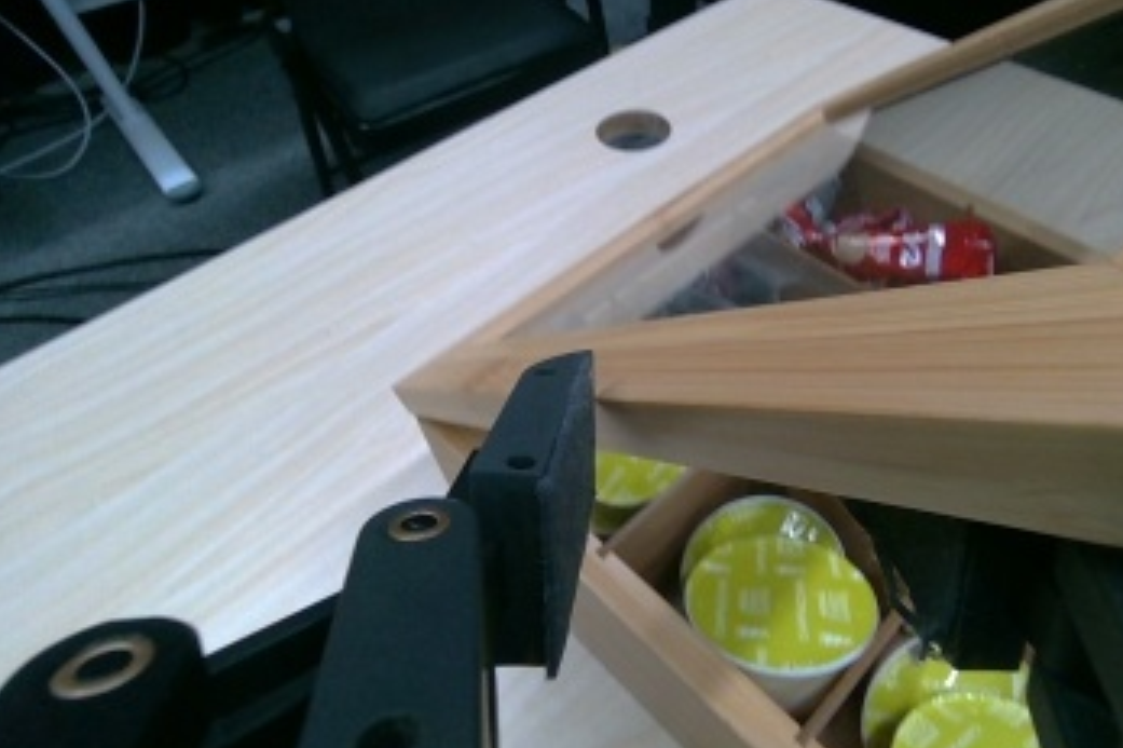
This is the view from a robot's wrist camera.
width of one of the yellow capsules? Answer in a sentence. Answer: It's about 5.1 cm across.
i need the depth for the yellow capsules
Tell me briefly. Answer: Around 19.9 cm.
